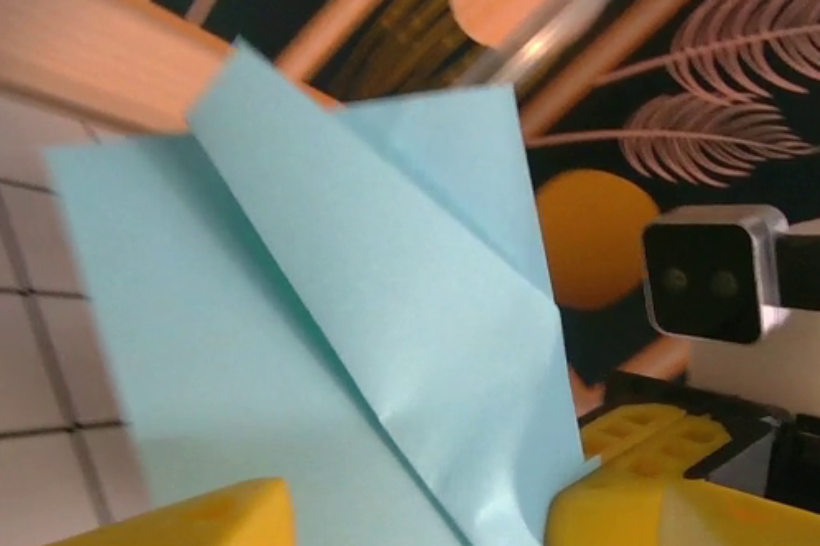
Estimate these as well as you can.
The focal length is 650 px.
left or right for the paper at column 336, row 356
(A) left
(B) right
A
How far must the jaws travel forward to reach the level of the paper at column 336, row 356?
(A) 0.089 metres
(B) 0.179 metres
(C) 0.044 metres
C
